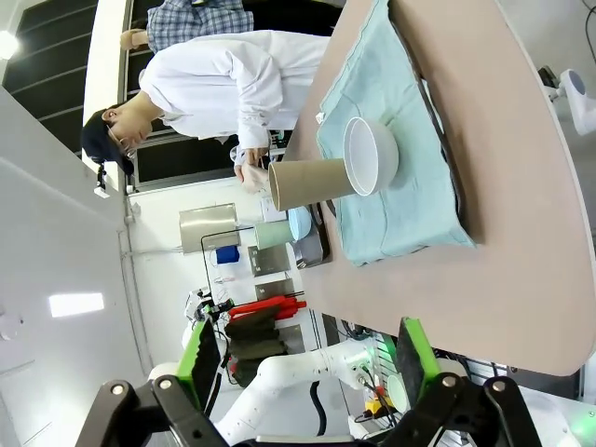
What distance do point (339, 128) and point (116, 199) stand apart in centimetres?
450.9

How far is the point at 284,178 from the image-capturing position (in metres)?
0.540

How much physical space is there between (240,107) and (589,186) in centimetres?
101.3

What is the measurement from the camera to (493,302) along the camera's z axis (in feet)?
1.076

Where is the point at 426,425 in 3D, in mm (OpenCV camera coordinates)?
(35, 53, 77)

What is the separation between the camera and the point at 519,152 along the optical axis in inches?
10.20

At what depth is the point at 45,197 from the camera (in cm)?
254.1

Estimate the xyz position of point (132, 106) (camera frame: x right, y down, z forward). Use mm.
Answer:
(-563, -419, 995)

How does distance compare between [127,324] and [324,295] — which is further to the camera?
[127,324]

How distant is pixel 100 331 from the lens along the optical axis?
10.281ft

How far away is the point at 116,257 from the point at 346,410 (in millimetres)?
3822

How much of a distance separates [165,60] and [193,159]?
13.671ft

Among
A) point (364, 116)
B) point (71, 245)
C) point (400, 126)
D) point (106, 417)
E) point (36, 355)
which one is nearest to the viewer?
point (106, 417)

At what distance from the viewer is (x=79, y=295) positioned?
9.526 feet

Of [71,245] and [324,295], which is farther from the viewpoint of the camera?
[71,245]

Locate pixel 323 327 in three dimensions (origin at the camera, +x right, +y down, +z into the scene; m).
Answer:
(0.358, 1.402, 4.755)

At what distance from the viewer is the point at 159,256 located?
4560 millimetres

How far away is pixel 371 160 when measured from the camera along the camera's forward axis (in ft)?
1.649

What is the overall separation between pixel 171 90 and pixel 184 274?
156.97 inches

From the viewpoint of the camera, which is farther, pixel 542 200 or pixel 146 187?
pixel 146 187

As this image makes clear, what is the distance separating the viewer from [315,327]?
4.744m

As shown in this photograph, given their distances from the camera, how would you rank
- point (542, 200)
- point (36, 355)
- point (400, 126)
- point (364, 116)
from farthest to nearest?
point (36, 355)
point (364, 116)
point (400, 126)
point (542, 200)

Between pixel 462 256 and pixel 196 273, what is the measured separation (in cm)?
458.2
